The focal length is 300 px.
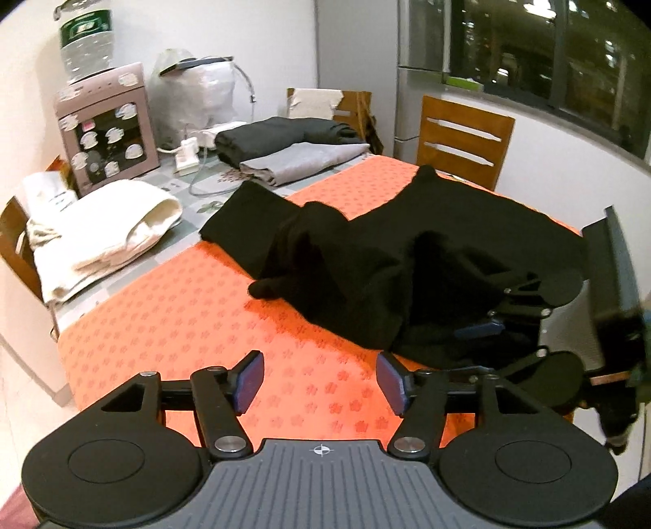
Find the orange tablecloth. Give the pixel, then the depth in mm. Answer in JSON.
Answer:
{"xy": [195, 326], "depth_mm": 327}

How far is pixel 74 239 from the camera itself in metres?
0.380

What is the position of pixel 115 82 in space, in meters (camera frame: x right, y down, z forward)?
(-0.565, -0.545, 0.554)

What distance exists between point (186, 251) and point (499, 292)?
16.83 inches

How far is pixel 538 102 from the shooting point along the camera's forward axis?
1200 mm

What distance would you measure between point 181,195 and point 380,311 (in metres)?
0.541

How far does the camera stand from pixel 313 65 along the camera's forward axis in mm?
1341

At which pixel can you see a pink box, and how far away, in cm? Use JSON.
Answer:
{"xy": [107, 126], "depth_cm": 60.7}

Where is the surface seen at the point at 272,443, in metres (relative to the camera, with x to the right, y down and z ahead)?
(-0.011, 0.037, 0.062)

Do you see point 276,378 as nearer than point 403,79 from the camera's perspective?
Yes

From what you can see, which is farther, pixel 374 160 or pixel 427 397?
pixel 374 160

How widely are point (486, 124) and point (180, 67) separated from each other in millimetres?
1127

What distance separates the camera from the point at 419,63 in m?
1.173

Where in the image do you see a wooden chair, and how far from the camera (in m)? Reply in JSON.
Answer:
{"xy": [464, 143], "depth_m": 1.088}

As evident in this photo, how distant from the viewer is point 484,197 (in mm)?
552

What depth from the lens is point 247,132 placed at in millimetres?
654

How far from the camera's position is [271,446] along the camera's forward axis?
0.199 ft

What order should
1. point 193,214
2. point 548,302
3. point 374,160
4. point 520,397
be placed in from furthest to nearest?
point 374,160
point 193,214
point 548,302
point 520,397

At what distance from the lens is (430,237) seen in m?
0.273

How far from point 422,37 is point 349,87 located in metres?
0.497

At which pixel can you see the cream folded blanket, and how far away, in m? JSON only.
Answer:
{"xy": [102, 232], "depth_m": 0.388}
